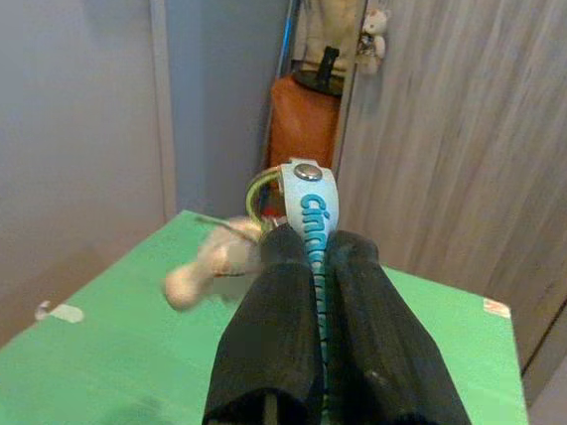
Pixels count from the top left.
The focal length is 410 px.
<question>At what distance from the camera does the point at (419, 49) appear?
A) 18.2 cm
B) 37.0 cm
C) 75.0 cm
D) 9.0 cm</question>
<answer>C</answer>
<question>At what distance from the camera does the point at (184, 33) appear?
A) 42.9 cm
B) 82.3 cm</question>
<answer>B</answer>
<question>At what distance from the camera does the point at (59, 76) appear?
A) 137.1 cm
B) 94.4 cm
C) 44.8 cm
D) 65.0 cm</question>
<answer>D</answer>
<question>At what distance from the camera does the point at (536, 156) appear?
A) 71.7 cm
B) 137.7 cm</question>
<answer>A</answer>
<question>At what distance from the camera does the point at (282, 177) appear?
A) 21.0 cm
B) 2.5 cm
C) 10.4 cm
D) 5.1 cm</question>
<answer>C</answer>
